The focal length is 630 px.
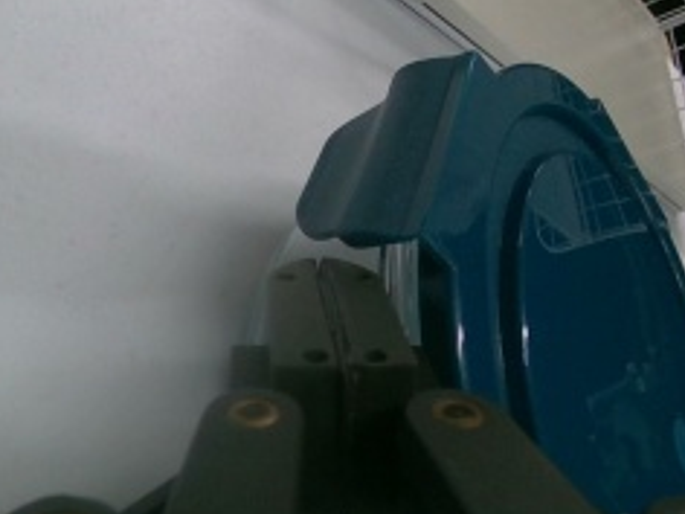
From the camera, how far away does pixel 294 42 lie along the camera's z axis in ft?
0.65

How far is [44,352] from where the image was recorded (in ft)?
0.38

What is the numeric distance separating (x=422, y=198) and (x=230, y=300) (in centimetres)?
7.3

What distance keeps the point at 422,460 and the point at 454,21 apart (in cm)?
23.5

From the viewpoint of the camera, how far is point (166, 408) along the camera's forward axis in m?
0.14

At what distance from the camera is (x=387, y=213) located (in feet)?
0.32

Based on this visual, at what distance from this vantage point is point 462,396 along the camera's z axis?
7.8 cm

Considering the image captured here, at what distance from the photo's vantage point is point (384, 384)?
79mm

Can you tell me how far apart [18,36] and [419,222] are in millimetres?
95

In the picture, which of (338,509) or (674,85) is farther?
(674,85)

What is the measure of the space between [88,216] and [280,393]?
7.7 cm

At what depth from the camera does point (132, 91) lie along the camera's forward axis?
0.481 feet

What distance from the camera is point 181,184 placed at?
5.97 inches

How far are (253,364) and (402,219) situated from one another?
1.22 inches

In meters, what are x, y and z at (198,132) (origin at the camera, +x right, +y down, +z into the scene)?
(-0.037, -0.032, 0.160)

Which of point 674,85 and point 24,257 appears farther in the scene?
point 674,85

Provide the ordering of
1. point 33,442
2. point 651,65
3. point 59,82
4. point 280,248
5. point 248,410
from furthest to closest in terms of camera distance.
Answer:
point 651,65 > point 280,248 > point 59,82 > point 33,442 > point 248,410

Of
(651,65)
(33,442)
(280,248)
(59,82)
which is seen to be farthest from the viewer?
(651,65)

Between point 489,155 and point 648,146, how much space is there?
34.8 centimetres

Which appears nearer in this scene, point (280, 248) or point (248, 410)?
point (248, 410)

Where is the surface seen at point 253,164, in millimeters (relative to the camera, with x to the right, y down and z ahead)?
(-25, -25, 172)

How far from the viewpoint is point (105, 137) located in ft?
0.45

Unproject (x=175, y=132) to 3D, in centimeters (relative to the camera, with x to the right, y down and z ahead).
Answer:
(-4.2, -3.1, 15.4)
